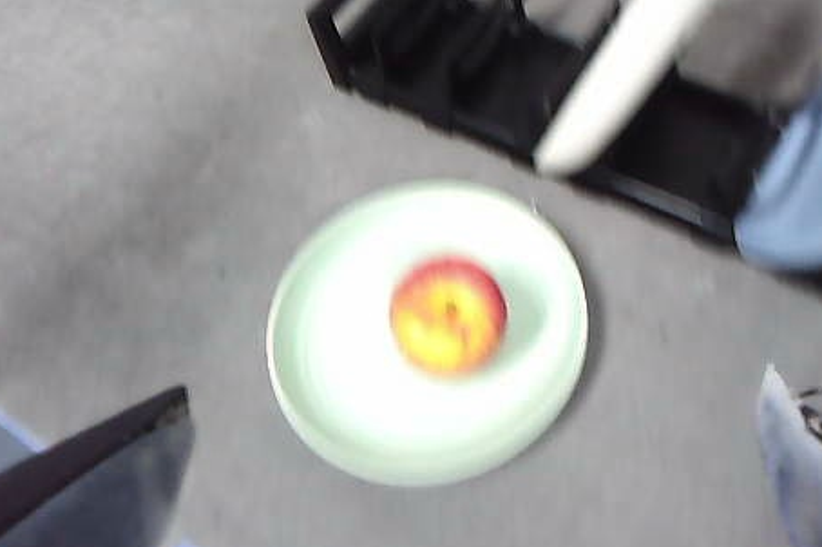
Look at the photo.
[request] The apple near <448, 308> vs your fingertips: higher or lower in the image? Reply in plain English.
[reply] The apple near <448, 308> is higher in the image.
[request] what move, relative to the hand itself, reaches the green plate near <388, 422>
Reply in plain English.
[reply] The gripper-frame move from the fingertips to the green plate near <388, 422> is 5.8 cm left, 20.4 cm down and 31.1 cm forward.
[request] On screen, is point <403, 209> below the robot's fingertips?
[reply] No.
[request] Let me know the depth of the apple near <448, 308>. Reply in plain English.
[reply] The apple near <448, 308> lies at roughly 46.3 cm from the camera.
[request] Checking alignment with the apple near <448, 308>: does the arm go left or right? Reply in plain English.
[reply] To reach the apple near <448, 308>, the hand has to go left.
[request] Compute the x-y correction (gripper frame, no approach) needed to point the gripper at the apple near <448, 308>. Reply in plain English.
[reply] The alignment correction needed for the apple near <448, 308> in the gripper's own frame is 2.0 cm left and 12.5 cm down.
